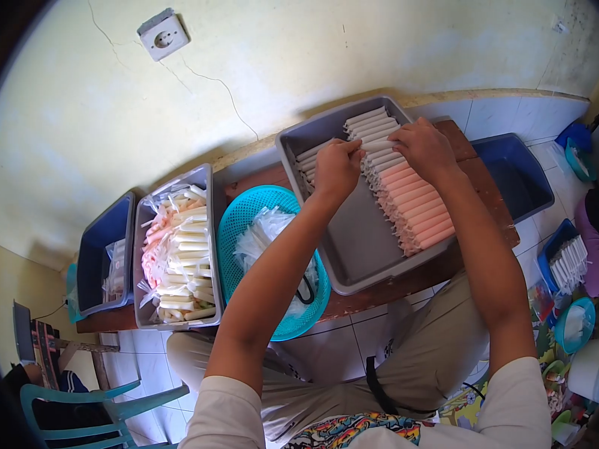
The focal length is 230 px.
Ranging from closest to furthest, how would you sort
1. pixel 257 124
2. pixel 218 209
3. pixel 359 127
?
pixel 359 127, pixel 257 124, pixel 218 209

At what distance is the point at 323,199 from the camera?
346mm

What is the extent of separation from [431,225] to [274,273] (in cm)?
28.9

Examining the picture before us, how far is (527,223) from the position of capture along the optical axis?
60.4 centimetres

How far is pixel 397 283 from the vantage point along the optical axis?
1.480 ft

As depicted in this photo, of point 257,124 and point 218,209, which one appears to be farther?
point 218,209

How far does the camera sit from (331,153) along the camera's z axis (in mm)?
364

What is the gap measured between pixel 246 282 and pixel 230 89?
433mm

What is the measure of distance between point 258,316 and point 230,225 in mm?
278

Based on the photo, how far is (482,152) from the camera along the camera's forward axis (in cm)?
79.3

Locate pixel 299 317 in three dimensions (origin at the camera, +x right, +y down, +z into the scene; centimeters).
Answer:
(-0.3, 18.2, 42.7)

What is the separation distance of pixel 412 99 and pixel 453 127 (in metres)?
0.153

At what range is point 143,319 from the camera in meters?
0.454

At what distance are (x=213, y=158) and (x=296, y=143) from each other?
27.3 cm

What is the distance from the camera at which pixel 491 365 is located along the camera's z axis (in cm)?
18.8

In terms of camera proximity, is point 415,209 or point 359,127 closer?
point 415,209

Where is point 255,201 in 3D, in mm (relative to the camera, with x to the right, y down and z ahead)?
(-100, -52, 516)

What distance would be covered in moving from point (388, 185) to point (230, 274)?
38.1 cm

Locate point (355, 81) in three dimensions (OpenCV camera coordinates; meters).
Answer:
(0.135, -0.371, 0.497)

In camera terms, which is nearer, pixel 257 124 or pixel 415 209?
pixel 415 209

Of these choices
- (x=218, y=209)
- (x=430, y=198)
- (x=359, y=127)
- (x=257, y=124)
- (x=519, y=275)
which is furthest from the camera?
(x=218, y=209)

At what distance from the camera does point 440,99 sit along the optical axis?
0.523m

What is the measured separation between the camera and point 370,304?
0.451 meters
